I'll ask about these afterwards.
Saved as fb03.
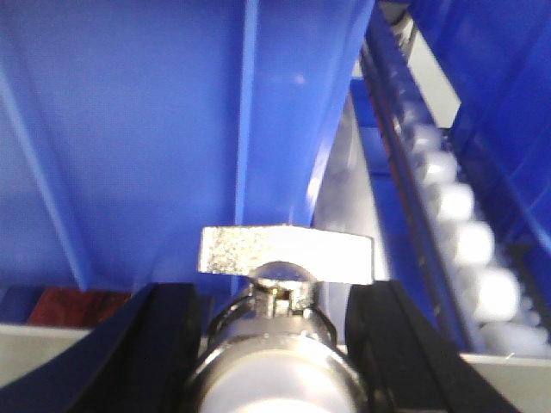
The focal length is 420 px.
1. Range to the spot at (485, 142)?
0.36 m
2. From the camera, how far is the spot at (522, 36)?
0.31 m
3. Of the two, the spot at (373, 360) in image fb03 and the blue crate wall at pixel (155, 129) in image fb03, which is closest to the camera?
the spot at (373, 360) in image fb03
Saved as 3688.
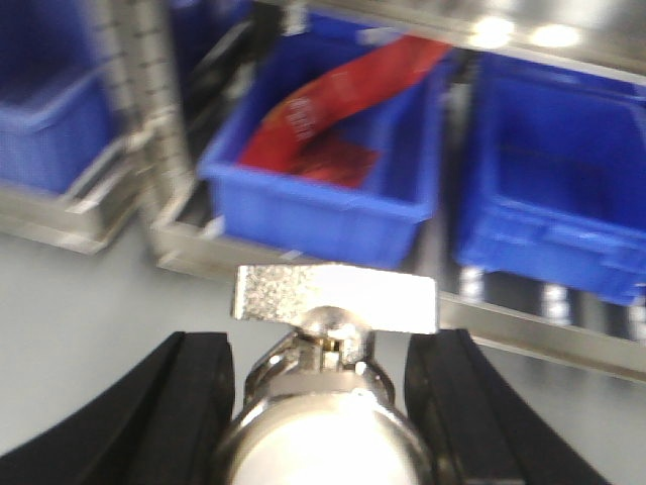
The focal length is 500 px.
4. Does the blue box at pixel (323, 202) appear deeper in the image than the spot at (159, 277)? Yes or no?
no
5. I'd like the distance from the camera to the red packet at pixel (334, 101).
1.05 m
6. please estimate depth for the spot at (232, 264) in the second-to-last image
0.10 m
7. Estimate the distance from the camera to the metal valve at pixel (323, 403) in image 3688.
0.09 m
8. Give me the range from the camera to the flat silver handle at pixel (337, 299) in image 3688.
0.11 m
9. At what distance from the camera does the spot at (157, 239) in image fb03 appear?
0.20 m
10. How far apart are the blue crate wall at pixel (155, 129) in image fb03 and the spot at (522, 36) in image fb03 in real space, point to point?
0.29 m
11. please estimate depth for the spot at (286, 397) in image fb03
0.07 m
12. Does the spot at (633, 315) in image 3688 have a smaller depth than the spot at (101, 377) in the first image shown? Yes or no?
no
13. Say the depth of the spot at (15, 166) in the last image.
0.87 m
